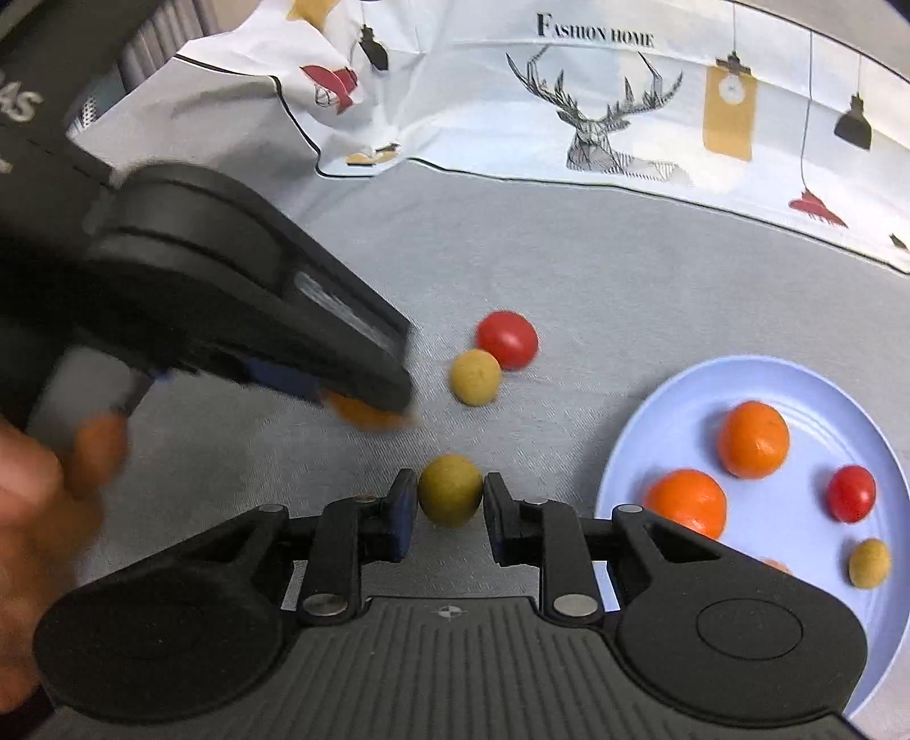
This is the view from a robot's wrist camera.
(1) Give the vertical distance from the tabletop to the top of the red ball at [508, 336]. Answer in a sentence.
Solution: Measured up from the tabletop, the highest point of the red ball at [508, 336] is at 2 cm.
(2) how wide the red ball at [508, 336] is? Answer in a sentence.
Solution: Side to side, the width of the red ball at [508, 336] is about 3 cm.
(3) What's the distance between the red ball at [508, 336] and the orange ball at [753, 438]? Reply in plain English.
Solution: Straight-line distance, the red ball at [508, 336] to the orange ball at [753, 438]: 14 cm.
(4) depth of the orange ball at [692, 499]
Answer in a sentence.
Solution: The camera is separated from the orange ball at [692, 499] by 15 cm.
